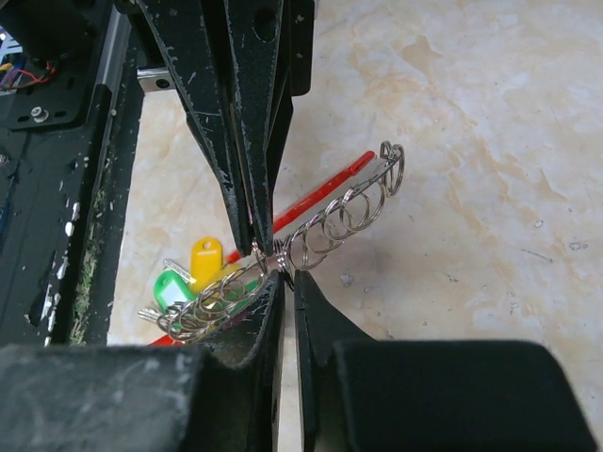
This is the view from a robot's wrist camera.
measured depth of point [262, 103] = 12cm
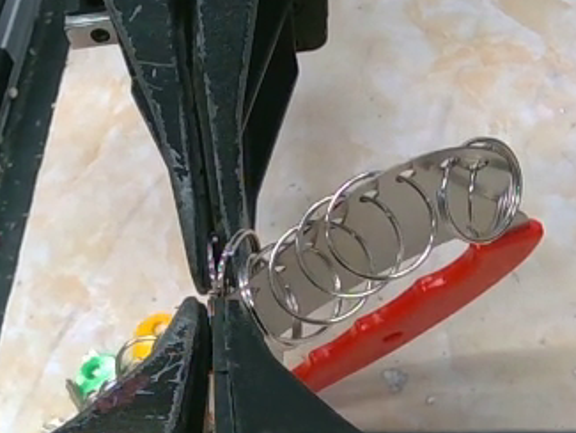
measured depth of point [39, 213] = 32cm
